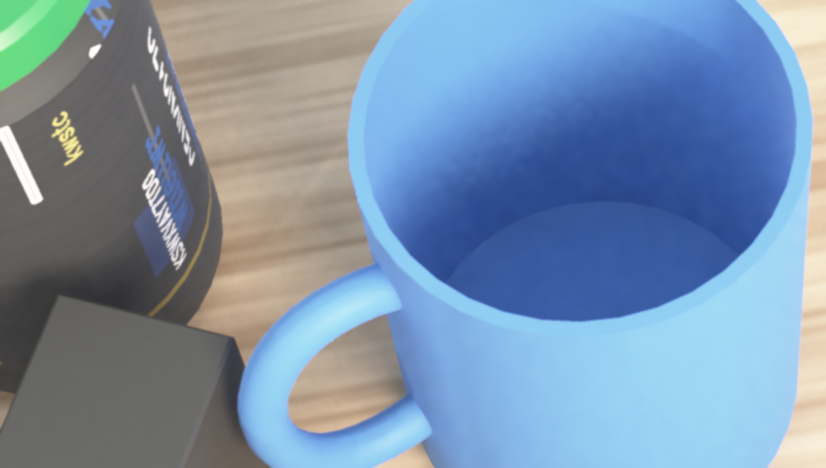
**Question:** What's the range from the camera to the mug seen at (567, 223)?
**Answer:** 23.7 inches

**Question:** What's the range from the camera to pixel (694, 76)?
**Answer:** 21.3 inches

**Question:** What's the range from the camera to pixel (660, 237)?
**Answer:** 23.5 inches

